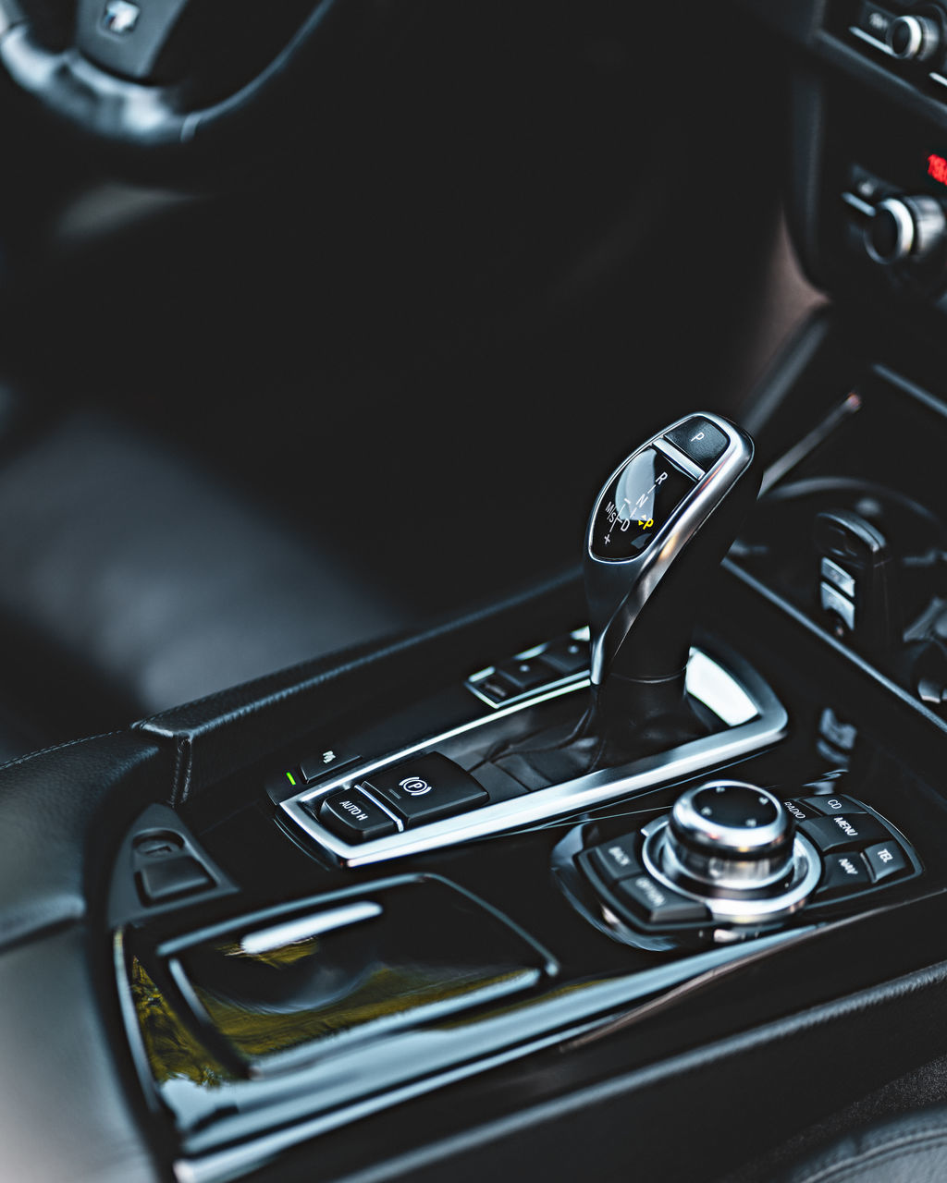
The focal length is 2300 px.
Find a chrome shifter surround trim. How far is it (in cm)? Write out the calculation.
Pixel: (563, 791)
Opposite edges: (312, 837), (784, 713)
Apparent span = √((784 − 312)² + (837 − 713)²) = 488 px
Actual span ≈ 18.3 cm
Depth = focal length × actual span ÷ apparent span = 2300 × 18.3 ÷ 488 = 86.2 cm
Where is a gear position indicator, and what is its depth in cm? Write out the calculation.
Pixel: (637, 504)
Opposite edges: (599, 557), (669, 460)
Apparent span = √((669 − 599)² + (557 − 460)²) = 120 px
Actual span ≈ 4.5 cm
Depth = focal length × actual span ÷ apparent span = 2300 × 4.5 ÷ 120 = 86.2 cm
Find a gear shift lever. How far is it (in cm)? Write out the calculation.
Pixel: (658, 569)
Opposite edges: (616, 739), (698, 415)
Apparent span = √((698 − 616)² + (739 − 415)²) = 334 px
Actual span ≈ 12.6 cm
Depth = focal length × actual span ÷ apparent span = 2300 × 12.6 ÷ 334 = 86.8 cm
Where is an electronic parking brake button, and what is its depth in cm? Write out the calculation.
Pixel: (426, 789)
Opposite edges: (364, 786), (485, 791)
Apparent span = √((485 − 364)² + (791 − 786)²) = 121 px
Actual span ≈ 4.5 cm
Depth = focal length × actual span ÷ apparent span = 2300 × 4.5 ÷ 121 = 85.5 cm
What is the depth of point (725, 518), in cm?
85.7
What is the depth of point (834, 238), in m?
1.077
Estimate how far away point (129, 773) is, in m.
0.846
